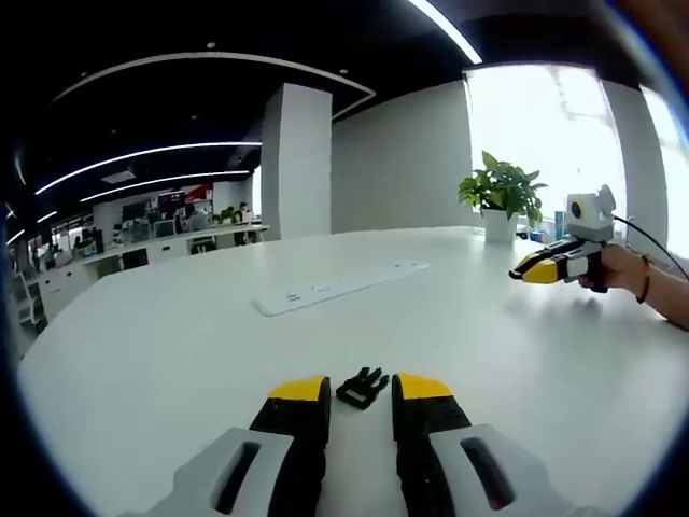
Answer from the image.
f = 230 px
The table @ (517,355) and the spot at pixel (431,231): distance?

91 centimeters

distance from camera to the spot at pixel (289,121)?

228 centimeters

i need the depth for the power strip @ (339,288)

30 centimeters

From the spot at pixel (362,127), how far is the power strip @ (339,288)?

344 centimeters

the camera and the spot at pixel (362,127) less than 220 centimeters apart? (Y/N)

N

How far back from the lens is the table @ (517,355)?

13 centimeters

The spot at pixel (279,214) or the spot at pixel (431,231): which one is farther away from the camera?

the spot at pixel (279,214)

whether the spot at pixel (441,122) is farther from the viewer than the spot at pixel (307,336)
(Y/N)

Y

